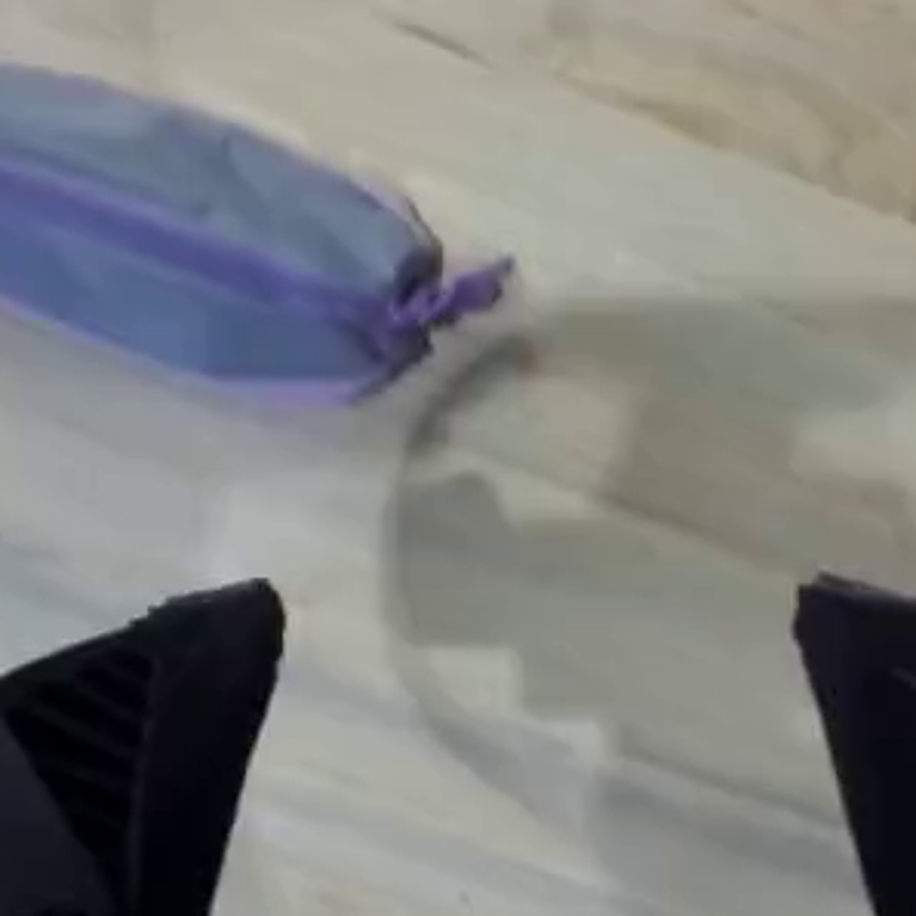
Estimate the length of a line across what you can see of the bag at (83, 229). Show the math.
Physical span ~ 7.6 cm
Edge pixels: (51, 321), (133, 93)
Apparent span = sqrt((133 - 51)**2 + (321 - 93)**2) = 242 px
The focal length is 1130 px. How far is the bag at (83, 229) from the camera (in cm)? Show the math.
Depth = focal length * physical span / apparent span = 1130 * 7.6 / 242 = 35.5 cm
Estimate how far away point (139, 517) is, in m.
0.425
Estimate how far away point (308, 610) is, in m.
0.430
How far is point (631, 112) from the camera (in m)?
0.403
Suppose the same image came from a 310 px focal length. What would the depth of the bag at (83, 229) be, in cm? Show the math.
Depth = focal length * physical span / apparent span = 310 * 7.6 / 242 = 9.7 cm
